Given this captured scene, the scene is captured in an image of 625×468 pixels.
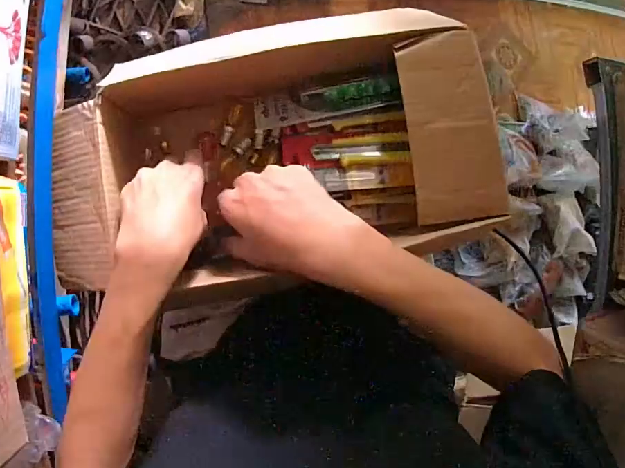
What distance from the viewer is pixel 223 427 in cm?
43.2

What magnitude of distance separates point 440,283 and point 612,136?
0.869 feet

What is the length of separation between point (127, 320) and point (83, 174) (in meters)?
0.148

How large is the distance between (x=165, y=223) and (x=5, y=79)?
0.188 metres

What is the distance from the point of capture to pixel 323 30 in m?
0.370

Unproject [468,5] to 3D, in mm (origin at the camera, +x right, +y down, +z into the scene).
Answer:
(486, -628, 1044)

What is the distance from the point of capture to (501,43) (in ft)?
3.457

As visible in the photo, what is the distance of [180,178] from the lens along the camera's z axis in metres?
0.349

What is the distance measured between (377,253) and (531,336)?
0.175 metres

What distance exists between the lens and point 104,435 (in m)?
0.285

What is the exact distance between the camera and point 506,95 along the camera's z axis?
3.530 ft

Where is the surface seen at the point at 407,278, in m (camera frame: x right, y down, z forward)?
(0.072, 0.034, 0.316)

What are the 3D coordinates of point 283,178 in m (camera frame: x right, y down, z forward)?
(-0.023, -0.045, 0.345)

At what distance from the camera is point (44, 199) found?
0.323 metres

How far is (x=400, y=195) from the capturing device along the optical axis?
461 millimetres

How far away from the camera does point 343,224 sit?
0.323 meters
